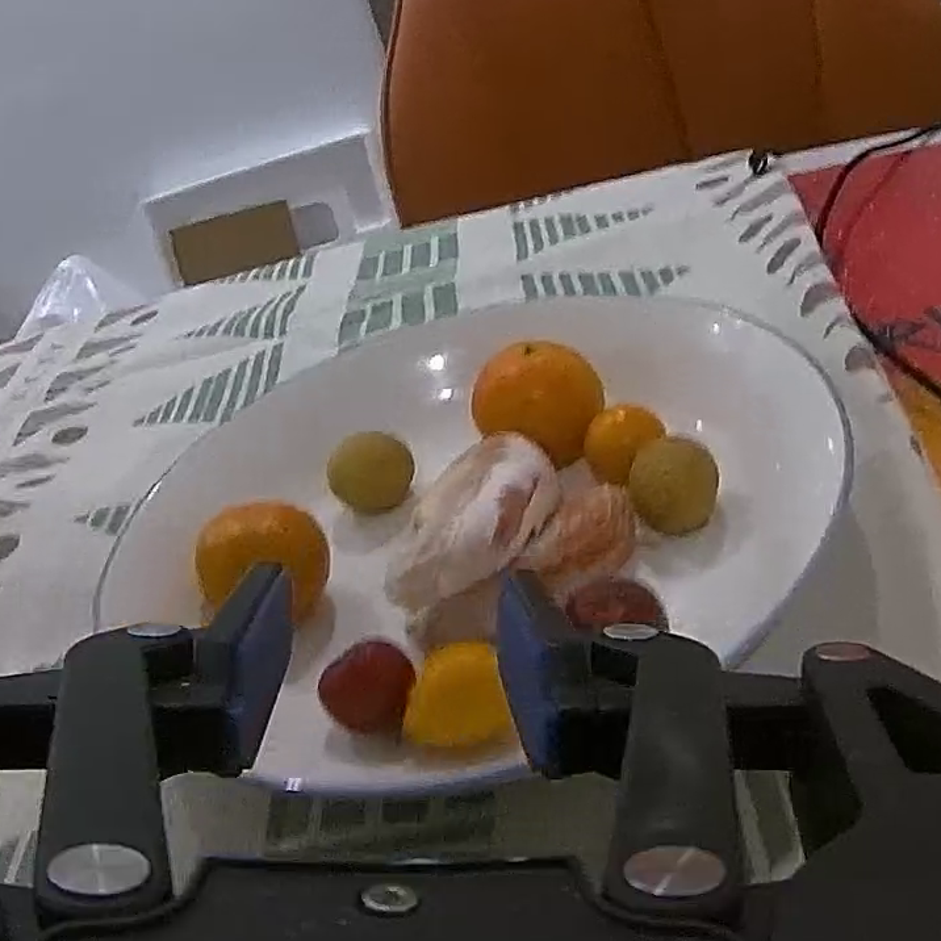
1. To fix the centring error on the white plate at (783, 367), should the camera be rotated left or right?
Right.
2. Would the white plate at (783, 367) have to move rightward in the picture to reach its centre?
No.
